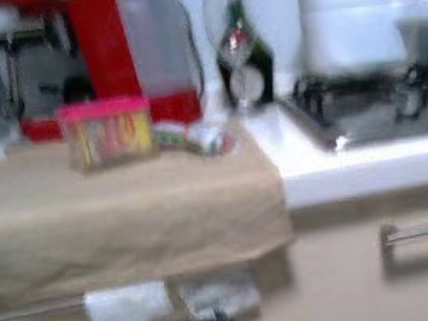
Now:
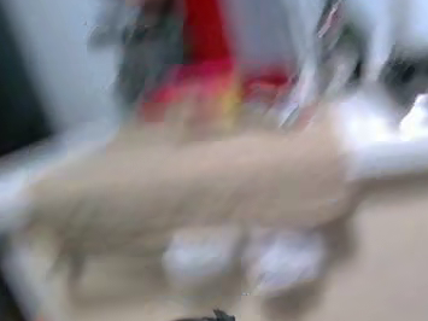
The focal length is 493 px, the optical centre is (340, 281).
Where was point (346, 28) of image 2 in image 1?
[256, 45]
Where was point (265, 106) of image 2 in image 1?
[183, 130]
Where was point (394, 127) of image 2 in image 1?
[323, 151]
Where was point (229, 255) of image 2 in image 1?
[163, 295]
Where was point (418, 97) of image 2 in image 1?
[340, 120]
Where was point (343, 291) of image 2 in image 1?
[280, 320]
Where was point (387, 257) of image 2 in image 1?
[325, 283]
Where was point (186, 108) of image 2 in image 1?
[95, 133]
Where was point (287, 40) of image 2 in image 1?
[191, 56]
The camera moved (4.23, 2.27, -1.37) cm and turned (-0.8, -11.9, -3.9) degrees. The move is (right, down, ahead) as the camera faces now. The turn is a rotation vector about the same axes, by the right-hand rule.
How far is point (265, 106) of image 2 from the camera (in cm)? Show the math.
In image 1: (183, 130)
Lens distortion: small
Without the rotation = (183, 130) rotated by (0.8, 11.9, 3.9) degrees = (300, 122)
Parallax in x = 300 - 265 = 35 px
Pixels from centre = 300 - 340 = -40 px
Depth = (focal length × move right - pixels from centre × move ahead) / parallax = (493 × 4.23 - (-40) × (-1.37)) / 35 = (2085.39 - 54.8) / 35 = 2030.59 / 35 = 58.0 cm
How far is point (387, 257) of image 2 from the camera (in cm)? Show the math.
In image 1: (325, 283)
Lens distortion: small
Without the rotation = (325, 283) rotated by (0.8, 11.9, 3.9) degrees = (428, 279)
Parallax in x = 428 - 387 = 41 px
Pixels from centre = 428 - 340 = 88 px
Depth = (focal length × move right - pixels from centre × move ahead) / parallax = (493 × 4.23 - 88 × (-1.37)) / 41 = (2085.39 - (-120.56)) / 41 = 2205.95 / 41 = 53.8 cm
